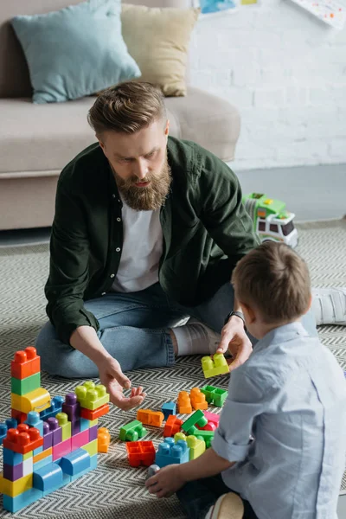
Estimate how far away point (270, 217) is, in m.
2.68
